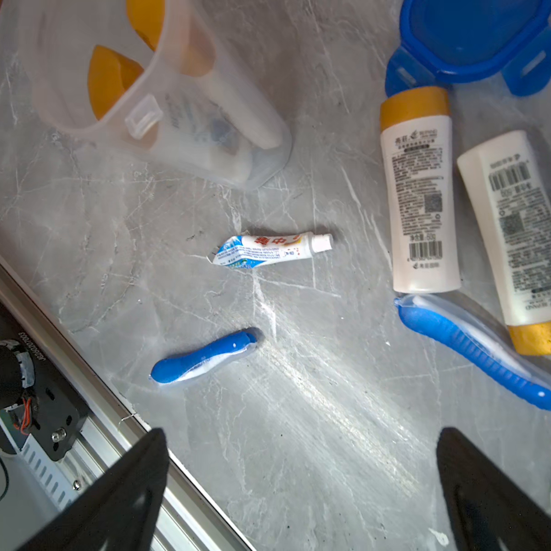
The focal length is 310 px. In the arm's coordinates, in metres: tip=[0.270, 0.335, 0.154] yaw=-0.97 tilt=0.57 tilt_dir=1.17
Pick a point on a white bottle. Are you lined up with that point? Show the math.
White bottle: at (414, 113)
Spot straight below the gripper: (364, 344)
Error right in the image ≈ 0.033 m
Error up in the image ≈ 0.141 m
Image right, in the arm's axes = (cos(yaw), sin(yaw)) = (cos(-0.97), sin(-0.97)) = (0.565, -0.825)
Image up, in the arm's axes = (-sin(yaw), cos(yaw)) = (0.825, 0.565)
Move = error right × image right + error up × image up = 0.033 × (0.565, -0.825) + 0.141 × (0.825, 0.565) = (0.135, 0.052) m
Goal = tip + move = (0.270, 0.335) + (0.135, 0.052) = (0.405, 0.387) m
Distance to move = √(0.135² + 0.052²) = 0.145 m
Lined up (within 0.02 m)? 0.145 ≥ 0.02, so no
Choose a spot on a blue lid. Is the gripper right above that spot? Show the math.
Blue lid: at (463, 39)
Spot straight below the gripper: (364, 344)
Error right in the image ≈ 0.062 m
Error up in the image ≈ 0.186 m
Image right, in the arm's axes = (cos(yaw), sin(yaw)) = (cos(-0.97), sin(-0.97)) = (0.565, -0.825)
Image up, in the arm's axes = (-sin(yaw), cos(yaw)) = (0.825, 0.565)
Move = error right × image right + error up × image up = 0.062 × (0.565, -0.825) + 0.186 × (0.825, 0.565) = (0.188, 0.054) m
Goal = tip + move = (0.270, 0.335) + (0.188, 0.054) = (0.458, 0.389) m
Distance to move = √(0.188² + 0.054²) = 0.196 m
Lined up (within 0.02 m)? 0.196 ≥ 0.02, so no
